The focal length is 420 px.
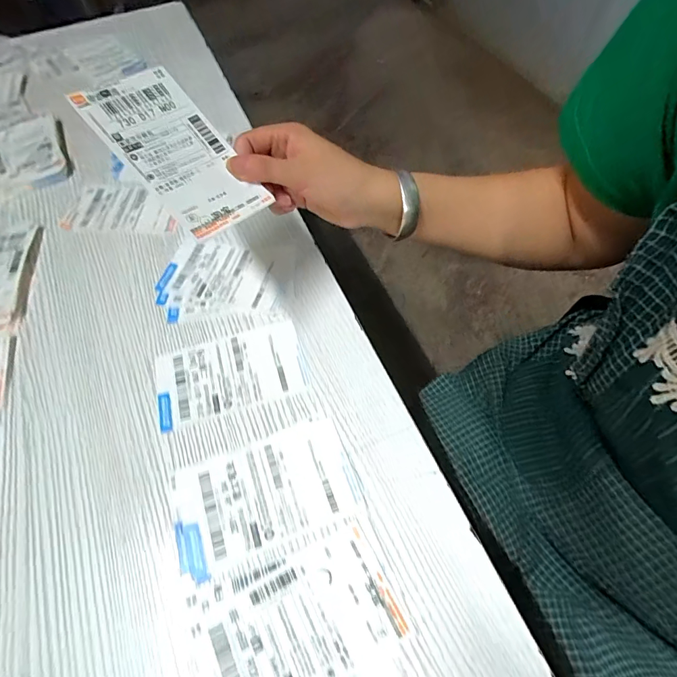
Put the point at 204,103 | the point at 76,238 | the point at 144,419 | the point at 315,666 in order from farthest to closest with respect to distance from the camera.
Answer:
1. the point at 204,103
2. the point at 76,238
3. the point at 144,419
4. the point at 315,666

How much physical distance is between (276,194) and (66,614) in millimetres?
334

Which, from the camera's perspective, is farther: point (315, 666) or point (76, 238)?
point (76, 238)

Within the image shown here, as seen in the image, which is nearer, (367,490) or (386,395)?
(367,490)

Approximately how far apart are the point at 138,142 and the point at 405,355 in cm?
94.1

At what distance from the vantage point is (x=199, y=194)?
300mm

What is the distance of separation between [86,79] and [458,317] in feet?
3.165

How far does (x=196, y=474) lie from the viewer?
1.072ft

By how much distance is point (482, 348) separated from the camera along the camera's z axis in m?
1.182

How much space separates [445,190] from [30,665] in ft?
1.471

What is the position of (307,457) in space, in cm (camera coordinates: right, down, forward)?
(-2.4, 9.3, 33.0)

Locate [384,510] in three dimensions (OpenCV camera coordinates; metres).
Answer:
(0.034, 0.126, 0.310)

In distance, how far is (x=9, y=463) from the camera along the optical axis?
33.8 centimetres

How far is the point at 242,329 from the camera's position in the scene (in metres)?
0.396

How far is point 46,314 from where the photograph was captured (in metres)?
0.419

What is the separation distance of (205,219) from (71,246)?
0.859ft

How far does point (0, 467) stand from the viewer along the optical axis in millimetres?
336

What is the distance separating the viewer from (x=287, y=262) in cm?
43.5

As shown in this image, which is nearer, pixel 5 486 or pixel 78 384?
pixel 5 486

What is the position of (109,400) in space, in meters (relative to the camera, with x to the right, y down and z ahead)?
(-0.198, 0.054, 0.365)

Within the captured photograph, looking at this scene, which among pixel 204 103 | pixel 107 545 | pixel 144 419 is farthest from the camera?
pixel 204 103

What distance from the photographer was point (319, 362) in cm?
37.4

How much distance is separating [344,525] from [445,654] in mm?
98
